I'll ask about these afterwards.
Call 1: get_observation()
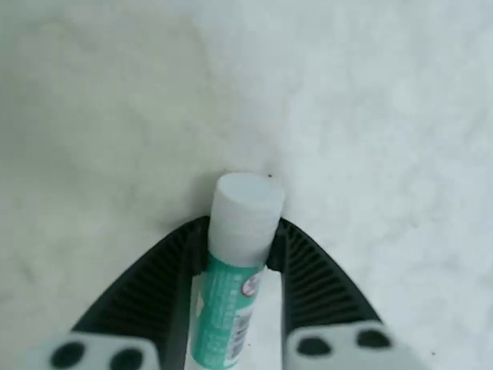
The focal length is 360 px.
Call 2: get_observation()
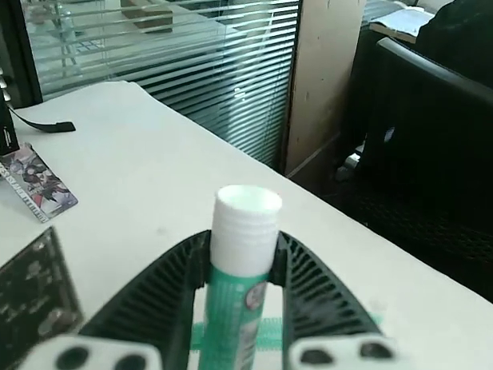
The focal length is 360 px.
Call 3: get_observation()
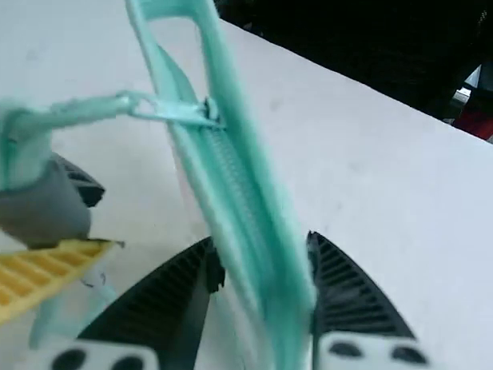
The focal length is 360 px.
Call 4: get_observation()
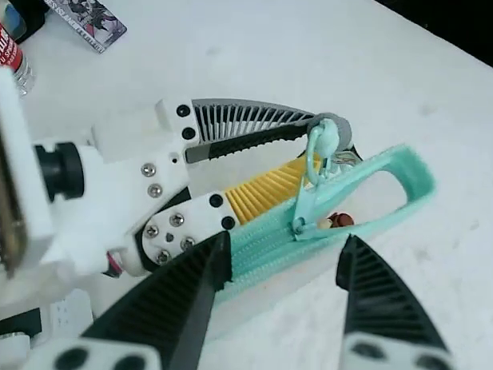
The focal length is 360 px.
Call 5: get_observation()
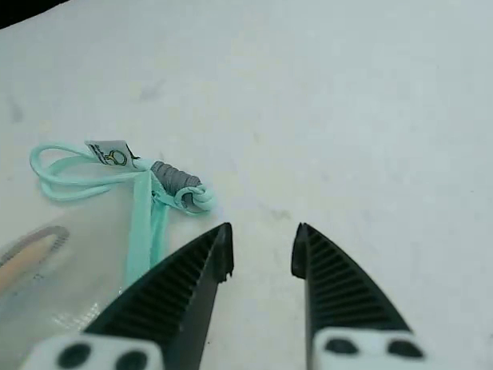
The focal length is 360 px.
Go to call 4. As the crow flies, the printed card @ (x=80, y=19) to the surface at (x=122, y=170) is 39.5 cm.
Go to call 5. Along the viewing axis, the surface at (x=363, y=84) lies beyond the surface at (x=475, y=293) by 6.4 cm.
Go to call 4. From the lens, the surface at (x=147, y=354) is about 7.3 cm away.
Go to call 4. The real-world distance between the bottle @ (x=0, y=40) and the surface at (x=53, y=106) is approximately 8.1 cm.
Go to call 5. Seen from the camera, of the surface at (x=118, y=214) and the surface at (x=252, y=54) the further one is the surface at (x=252, y=54).
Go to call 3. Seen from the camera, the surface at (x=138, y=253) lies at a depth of 28.8 cm.
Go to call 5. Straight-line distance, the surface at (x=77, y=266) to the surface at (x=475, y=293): 22.8 cm.
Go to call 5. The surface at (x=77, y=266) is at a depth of 22.3 cm.
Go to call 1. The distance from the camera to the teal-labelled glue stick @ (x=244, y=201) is 11.4 cm.
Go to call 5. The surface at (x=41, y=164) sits 28.4 cm from the camera.
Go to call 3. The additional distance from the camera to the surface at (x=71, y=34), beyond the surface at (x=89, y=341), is 34.3 cm.
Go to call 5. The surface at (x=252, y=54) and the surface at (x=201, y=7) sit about 7.7 cm from each other.
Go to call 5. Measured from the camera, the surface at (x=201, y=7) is 32.0 cm away.
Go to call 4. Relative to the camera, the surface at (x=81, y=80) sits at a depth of 43.0 cm.
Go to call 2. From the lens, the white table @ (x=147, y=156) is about 55.3 cm away.
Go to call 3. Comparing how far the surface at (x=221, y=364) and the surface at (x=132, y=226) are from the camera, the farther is the surface at (x=132, y=226).
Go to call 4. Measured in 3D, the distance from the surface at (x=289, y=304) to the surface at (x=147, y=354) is 27.3 cm.
